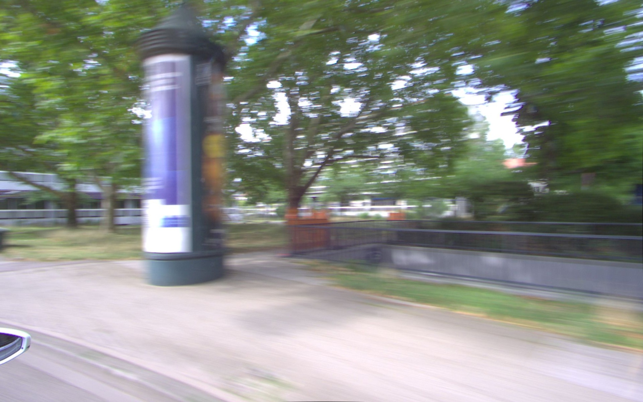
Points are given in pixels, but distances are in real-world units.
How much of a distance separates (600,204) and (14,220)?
45144mm

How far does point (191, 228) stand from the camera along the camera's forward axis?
5.88m

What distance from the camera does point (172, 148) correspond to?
585 centimetres

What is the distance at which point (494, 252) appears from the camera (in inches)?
403

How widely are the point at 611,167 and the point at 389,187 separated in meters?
16.2

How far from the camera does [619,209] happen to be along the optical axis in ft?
28.9

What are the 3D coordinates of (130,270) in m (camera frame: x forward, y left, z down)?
(7.31, 4.26, 1.36)

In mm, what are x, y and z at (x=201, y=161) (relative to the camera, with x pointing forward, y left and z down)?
(5961, 2193, -789)

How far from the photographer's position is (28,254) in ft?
30.9

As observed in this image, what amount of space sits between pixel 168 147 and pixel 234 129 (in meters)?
2.66

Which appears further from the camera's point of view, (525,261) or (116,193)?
(116,193)

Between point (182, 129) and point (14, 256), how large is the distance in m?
7.59

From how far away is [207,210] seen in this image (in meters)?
6.06

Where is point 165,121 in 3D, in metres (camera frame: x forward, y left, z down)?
(5.89, 2.80, -1.48)

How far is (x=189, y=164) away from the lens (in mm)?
5868

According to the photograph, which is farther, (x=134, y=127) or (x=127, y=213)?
(x=127, y=213)

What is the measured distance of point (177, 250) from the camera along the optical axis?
19.3 ft

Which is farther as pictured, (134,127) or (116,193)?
(116,193)

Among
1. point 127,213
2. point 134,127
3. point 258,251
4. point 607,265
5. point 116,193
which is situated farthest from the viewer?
point 127,213

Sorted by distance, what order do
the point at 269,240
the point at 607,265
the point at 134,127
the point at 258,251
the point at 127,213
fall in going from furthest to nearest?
the point at 127,213 > the point at 269,240 > the point at 258,251 > the point at 134,127 > the point at 607,265

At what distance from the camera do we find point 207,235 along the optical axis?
6.10m

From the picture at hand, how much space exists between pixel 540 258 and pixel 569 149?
6.52 metres

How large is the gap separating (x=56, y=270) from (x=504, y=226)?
12.5 metres
